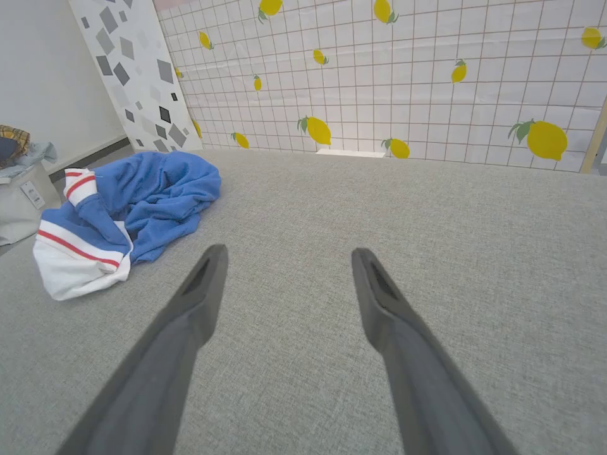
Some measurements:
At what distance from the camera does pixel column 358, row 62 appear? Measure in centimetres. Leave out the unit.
82
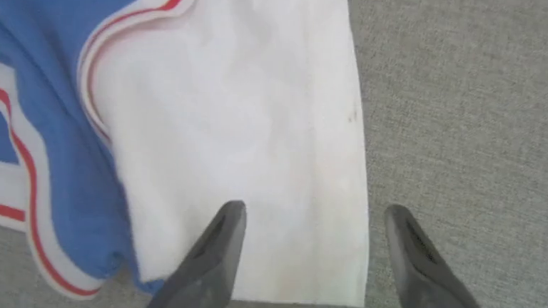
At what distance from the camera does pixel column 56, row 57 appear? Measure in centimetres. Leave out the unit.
14
